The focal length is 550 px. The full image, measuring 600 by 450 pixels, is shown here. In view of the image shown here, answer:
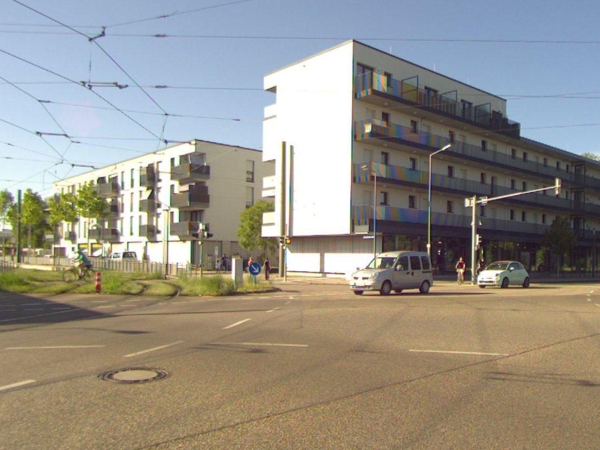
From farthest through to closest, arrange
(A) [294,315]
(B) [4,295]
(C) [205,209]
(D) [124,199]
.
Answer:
(D) [124,199], (C) [205,209], (B) [4,295], (A) [294,315]

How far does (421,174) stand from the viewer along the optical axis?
147 feet

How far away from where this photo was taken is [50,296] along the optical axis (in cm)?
1910

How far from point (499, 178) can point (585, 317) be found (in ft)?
140

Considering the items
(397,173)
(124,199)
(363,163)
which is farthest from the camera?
(124,199)

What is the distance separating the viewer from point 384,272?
21.4 metres

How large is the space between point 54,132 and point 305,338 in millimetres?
16260

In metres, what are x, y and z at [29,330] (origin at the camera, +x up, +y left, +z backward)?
(-1.95, 5.16, -10.88)

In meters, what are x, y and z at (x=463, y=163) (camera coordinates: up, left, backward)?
(5.20, -14.54, -48.14)

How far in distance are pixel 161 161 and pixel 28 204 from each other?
56.2ft

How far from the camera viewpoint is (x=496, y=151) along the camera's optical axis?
5159 centimetres

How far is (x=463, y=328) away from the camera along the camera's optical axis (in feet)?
32.9

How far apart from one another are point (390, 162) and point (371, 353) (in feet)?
117

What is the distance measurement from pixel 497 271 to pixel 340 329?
22.2 metres

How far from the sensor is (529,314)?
12171 millimetres

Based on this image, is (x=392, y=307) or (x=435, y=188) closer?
(x=392, y=307)

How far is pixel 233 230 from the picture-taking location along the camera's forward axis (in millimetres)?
62020

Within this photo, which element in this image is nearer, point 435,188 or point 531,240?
point 435,188

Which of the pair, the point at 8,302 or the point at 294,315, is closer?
the point at 294,315

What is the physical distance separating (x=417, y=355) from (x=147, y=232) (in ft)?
204

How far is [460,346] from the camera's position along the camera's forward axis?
8220mm

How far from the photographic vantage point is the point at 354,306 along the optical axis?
13028 mm

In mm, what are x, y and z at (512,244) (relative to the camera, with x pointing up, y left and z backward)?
(-1700, -20070, -50493)
